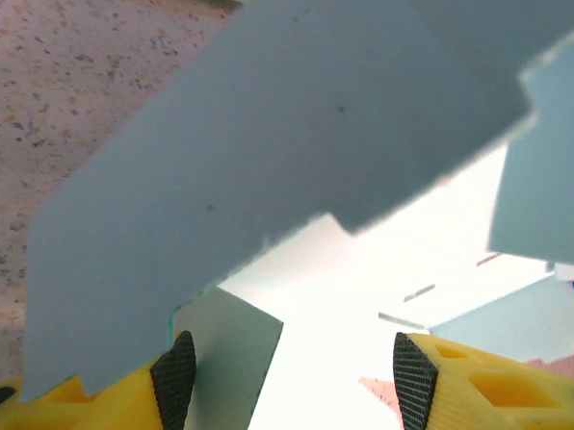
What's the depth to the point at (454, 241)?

18.4 cm.

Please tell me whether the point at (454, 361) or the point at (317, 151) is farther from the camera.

The point at (454, 361).

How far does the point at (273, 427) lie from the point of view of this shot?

17.4 cm.

